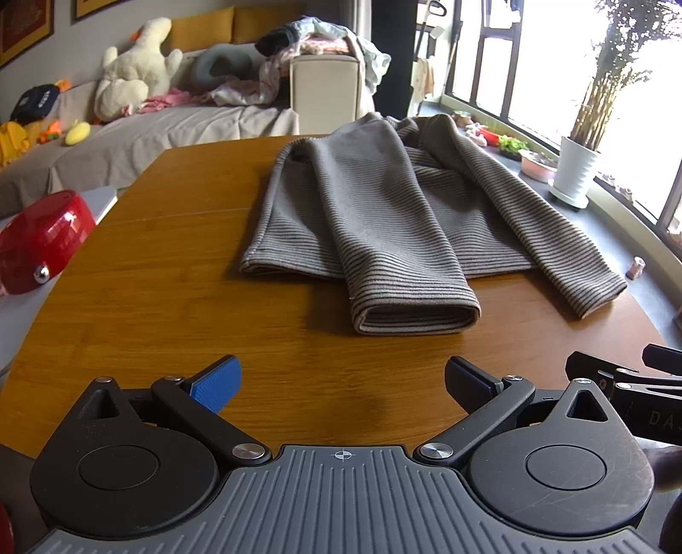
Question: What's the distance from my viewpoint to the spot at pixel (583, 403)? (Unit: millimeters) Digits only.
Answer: 72

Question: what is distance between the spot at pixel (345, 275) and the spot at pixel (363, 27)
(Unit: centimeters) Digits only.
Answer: 146.7

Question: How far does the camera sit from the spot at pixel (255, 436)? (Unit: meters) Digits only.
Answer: 0.146

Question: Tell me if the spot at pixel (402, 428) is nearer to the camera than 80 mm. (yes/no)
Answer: No

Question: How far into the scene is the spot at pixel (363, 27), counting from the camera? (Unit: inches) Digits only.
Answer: 43.9

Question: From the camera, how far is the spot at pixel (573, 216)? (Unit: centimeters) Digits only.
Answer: 152.4

